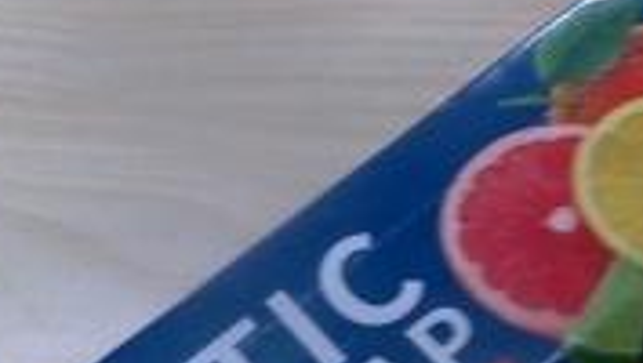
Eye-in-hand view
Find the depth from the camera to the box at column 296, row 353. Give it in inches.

4.2

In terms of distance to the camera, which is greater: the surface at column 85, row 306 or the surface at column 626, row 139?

surface at column 85, row 306

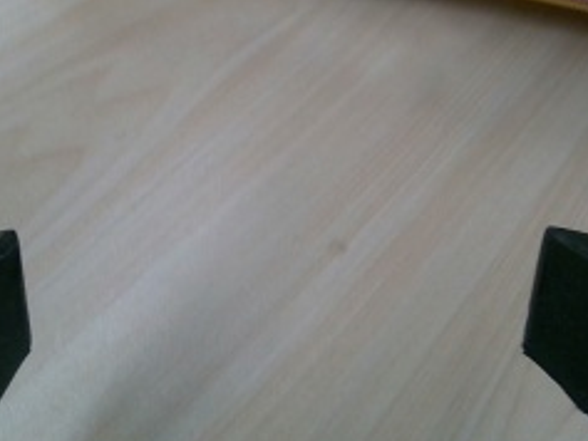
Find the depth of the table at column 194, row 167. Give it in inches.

7.3

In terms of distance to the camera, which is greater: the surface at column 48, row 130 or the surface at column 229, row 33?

surface at column 229, row 33

